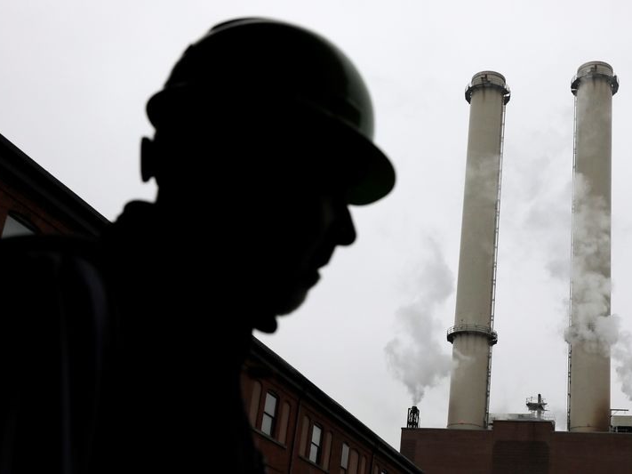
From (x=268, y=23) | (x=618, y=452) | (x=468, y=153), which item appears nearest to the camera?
(x=268, y=23)

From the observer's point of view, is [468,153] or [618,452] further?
[468,153]

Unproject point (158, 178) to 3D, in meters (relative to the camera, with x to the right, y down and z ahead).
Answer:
(-0.28, -0.11, 1.43)

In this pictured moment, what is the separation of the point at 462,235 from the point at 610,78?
14.4m

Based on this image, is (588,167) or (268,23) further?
(588,167)

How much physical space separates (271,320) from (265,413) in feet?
91.7

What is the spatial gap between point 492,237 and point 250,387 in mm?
26456

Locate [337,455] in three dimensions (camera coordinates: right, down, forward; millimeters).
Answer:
(918, 9405, 34032)

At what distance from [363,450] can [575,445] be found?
14292mm

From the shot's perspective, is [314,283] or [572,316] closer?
[314,283]

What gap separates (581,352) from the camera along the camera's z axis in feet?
153

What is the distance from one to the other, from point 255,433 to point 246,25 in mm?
27218

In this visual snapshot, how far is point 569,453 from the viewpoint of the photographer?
44.1 meters

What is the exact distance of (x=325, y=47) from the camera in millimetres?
1438

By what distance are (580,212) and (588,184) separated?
1.88m

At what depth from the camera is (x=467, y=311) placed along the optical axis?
1891 inches

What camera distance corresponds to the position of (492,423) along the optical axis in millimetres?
46725

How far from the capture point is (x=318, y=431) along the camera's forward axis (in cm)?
3297

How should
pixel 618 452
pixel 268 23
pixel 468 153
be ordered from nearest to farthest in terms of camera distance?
pixel 268 23, pixel 618 452, pixel 468 153

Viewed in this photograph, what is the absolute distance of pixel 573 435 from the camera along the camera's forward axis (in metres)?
44.6

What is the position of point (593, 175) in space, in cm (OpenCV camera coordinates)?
(1726, -382, 4926)

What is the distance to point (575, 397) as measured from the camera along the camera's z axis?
45915 millimetres

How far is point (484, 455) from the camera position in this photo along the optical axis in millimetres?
45412
